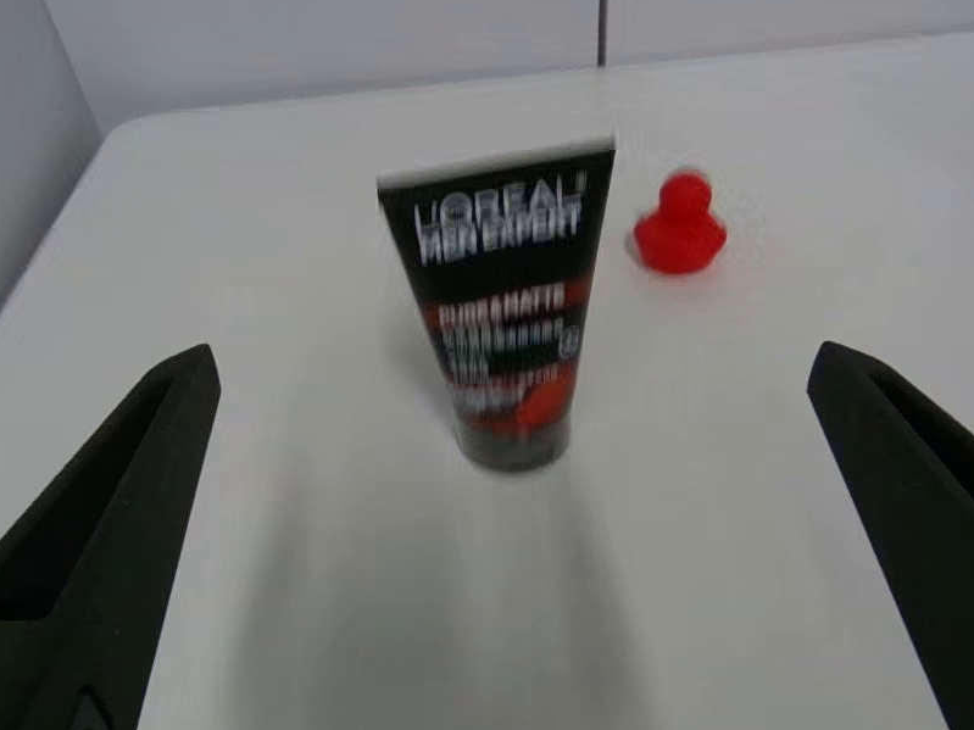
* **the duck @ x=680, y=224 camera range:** 39.5 cm
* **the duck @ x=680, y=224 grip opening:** 4.1 cm
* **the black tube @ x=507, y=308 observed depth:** 27.2 cm
